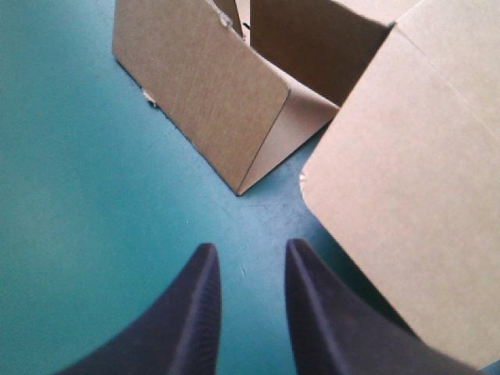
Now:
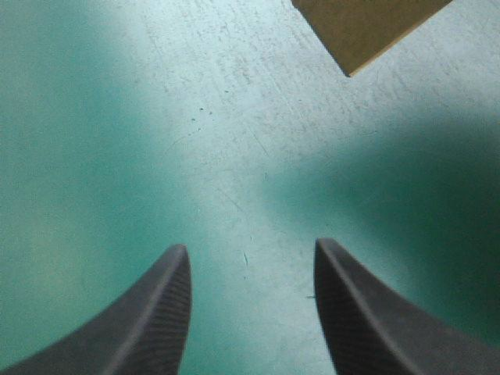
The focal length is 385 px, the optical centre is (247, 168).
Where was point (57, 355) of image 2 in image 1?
on the gripper
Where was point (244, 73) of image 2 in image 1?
hidden
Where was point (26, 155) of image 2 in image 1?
out of view
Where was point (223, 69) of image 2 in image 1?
hidden
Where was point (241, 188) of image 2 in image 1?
[229, 194]
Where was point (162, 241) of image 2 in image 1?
[152, 261]
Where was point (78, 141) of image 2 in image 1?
[43, 153]
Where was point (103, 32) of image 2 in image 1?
[51, 16]
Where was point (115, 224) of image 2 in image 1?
[99, 247]
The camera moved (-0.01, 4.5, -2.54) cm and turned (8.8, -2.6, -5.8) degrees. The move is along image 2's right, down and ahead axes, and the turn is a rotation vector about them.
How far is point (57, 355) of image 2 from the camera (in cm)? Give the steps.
Same point in image 1: it moves with the camera, so can't triangulate
Depth by eye ≈ 6.5 cm
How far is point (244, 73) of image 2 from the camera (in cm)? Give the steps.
Same point in image 1: hidden, so can't triangulate
Depth by eye ≈ 37.0 cm
